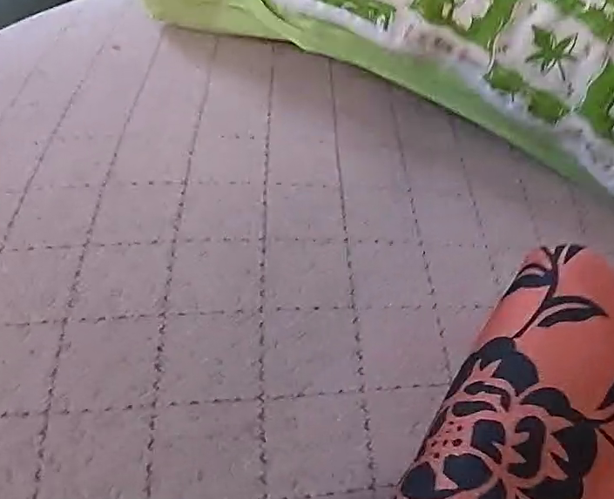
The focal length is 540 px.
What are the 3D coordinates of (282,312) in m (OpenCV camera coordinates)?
(-0.009, 0.022, 0.187)

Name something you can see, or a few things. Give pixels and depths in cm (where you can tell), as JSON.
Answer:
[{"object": "green patterned cushion", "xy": [516, 28], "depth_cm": 22.8}, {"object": "quilted pink sofa seat", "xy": [36, 325], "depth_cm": 16.6}, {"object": "orange flowered garment", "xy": [558, 498]}]

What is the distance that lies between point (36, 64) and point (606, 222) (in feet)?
1.138

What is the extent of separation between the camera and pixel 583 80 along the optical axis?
0.228 metres

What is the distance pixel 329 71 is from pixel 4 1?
501 millimetres

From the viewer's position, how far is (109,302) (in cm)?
17.7

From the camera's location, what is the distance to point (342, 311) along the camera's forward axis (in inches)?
7.59

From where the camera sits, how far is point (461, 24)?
0.237m

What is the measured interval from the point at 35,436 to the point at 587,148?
0.269 metres

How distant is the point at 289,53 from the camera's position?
1.067 ft

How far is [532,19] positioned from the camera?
0.222 m

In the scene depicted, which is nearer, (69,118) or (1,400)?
(1,400)

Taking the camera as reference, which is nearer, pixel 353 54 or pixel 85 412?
pixel 85 412

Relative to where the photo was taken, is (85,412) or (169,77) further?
(169,77)

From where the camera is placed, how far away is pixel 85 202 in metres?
0.209

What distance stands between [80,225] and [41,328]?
4.9cm

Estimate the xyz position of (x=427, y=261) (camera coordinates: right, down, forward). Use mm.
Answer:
(49, 4, 220)

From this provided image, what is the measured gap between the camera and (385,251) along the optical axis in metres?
0.219
